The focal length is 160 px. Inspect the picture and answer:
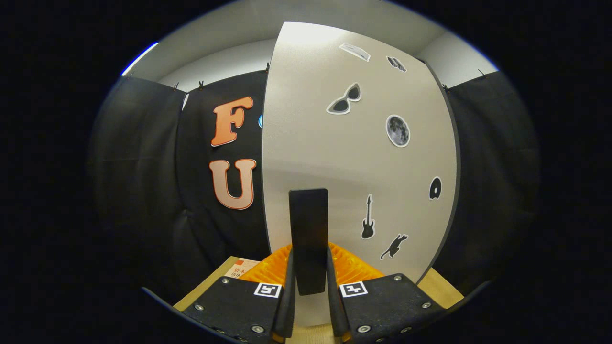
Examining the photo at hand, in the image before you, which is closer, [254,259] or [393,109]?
[393,109]

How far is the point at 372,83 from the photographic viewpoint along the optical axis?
0.172 m

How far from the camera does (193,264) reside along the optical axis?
65.5cm

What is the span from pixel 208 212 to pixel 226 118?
633mm

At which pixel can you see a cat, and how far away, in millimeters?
(394, 246), 201 millimeters

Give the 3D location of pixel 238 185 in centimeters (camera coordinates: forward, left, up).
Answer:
(73.9, 36.1, -4.0)

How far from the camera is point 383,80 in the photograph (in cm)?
17.2

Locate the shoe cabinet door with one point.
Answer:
[310,143]

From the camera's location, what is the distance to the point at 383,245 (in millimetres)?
198

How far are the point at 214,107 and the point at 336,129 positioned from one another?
92.1cm

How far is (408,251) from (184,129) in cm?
124.1

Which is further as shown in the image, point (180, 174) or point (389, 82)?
point (180, 174)

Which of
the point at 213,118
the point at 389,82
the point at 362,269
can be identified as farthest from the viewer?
the point at 213,118

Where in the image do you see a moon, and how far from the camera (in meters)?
(398, 130), 0.184 meters

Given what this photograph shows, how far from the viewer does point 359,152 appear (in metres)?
0.182

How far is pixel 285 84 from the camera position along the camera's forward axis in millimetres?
160

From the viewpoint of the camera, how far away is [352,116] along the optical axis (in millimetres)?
176

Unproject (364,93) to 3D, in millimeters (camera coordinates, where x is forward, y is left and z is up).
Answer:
(173, -74, 131)

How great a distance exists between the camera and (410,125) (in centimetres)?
18.5

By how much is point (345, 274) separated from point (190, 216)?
1032mm

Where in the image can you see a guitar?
(367, 221)
